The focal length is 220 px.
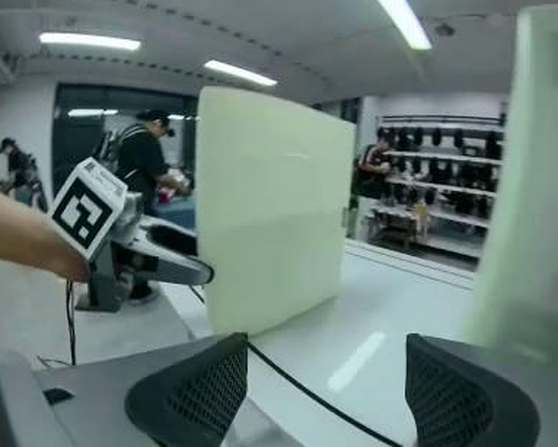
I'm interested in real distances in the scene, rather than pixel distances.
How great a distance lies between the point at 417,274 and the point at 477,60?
3559 mm

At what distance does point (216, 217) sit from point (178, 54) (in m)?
4.164

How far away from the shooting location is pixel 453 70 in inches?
90.94

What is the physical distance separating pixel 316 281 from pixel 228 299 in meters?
0.171

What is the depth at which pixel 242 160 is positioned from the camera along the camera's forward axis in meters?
0.283

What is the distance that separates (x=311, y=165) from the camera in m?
0.348

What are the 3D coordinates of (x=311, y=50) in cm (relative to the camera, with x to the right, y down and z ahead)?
(36.0, -258.8, 278.9)

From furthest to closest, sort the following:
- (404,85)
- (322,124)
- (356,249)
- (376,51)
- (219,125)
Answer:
1. (404,85)
2. (376,51)
3. (356,249)
4. (322,124)
5. (219,125)

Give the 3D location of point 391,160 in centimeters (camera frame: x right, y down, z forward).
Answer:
(164.0, -95.8, 293.5)

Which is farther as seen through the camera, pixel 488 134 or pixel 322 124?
pixel 488 134

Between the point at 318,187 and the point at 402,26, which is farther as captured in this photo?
the point at 402,26

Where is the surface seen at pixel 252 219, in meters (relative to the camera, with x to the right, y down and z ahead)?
(-0.036, -0.006, 0.307)

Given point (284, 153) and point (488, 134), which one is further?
point (488, 134)

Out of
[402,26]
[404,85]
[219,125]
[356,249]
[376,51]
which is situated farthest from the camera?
[404,85]

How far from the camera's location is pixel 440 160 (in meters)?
2.411

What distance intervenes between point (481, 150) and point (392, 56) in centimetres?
188.5

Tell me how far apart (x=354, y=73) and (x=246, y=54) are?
1.866 meters

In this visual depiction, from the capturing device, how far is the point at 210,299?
0.948 feet

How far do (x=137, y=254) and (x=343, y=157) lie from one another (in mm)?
351

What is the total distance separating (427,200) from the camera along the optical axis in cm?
260.2

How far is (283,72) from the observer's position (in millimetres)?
3537

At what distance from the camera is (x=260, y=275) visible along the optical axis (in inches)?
12.88

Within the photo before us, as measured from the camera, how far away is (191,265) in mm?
249
